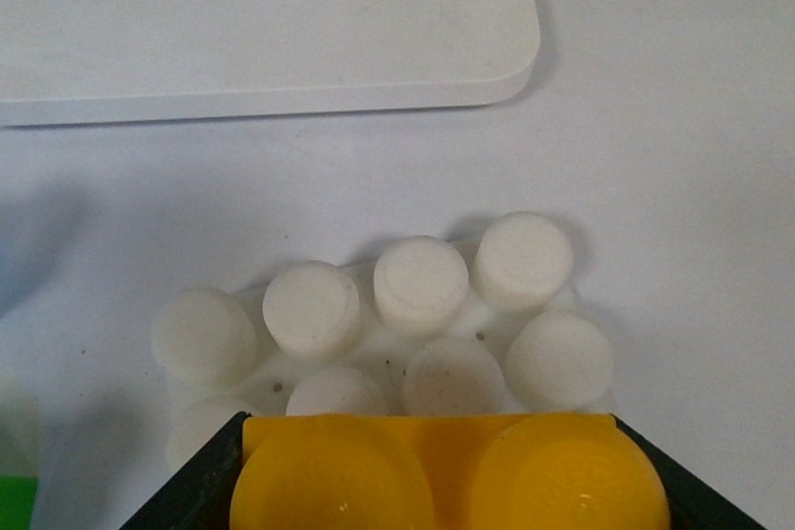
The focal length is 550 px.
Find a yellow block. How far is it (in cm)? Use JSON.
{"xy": [480, 515], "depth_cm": 7.2}
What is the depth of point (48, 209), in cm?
18.6
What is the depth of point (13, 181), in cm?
19.0
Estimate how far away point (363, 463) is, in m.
0.069
